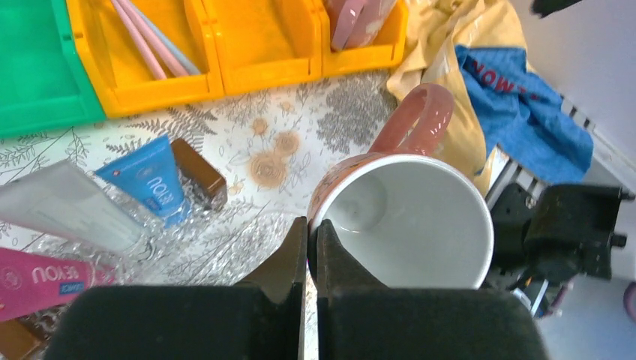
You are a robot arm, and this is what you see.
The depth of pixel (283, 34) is 436 mm.
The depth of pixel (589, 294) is 439 mm.
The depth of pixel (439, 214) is 160 mm.
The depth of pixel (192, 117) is 374 mm.
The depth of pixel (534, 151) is 487 mm.
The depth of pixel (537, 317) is 408 mm.
